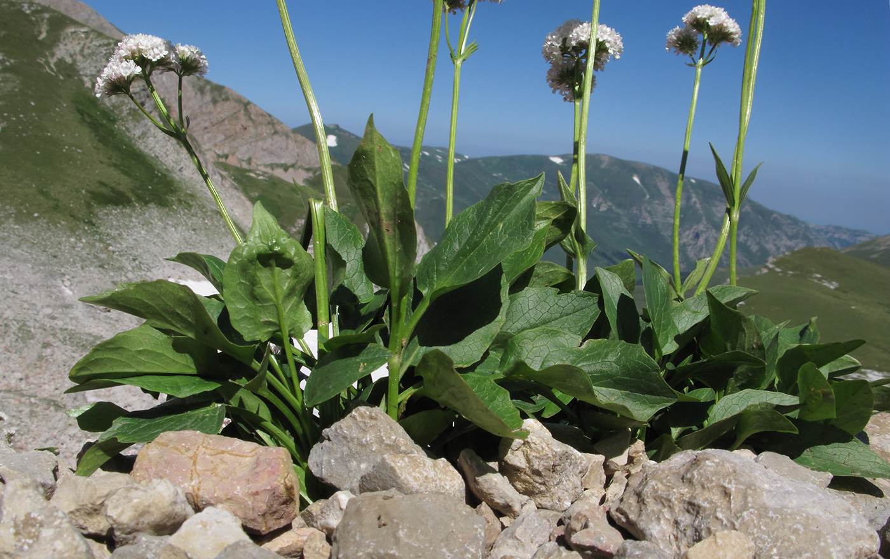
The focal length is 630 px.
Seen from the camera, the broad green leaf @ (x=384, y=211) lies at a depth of 34.1 cm.
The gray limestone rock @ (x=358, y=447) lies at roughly 36.6 cm from the camera.
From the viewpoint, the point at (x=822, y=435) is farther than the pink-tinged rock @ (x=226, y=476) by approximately 6.5 cm.
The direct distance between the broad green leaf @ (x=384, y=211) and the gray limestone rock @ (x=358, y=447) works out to 13.8 cm.
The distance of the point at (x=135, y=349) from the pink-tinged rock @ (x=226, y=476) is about 9.2 cm.
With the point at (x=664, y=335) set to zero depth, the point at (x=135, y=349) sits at -6.1 cm.
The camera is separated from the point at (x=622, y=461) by 40.3 cm.
